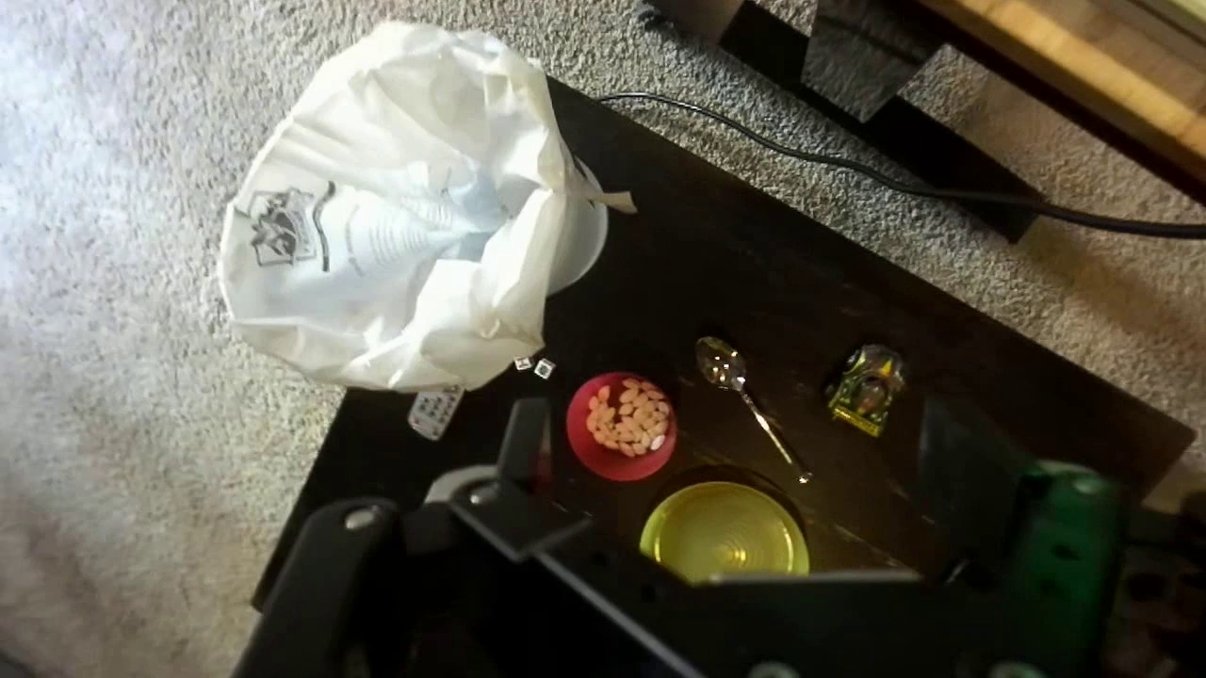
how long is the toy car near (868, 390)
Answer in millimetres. Around 86mm
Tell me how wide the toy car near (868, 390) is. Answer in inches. Around 2.3in
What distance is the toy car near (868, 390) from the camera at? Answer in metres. Around 0.706m
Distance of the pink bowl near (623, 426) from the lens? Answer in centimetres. Around 79.4cm
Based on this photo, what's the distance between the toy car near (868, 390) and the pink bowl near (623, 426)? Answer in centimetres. Around 26.8cm
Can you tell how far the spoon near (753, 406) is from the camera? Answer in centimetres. Around 75.3cm
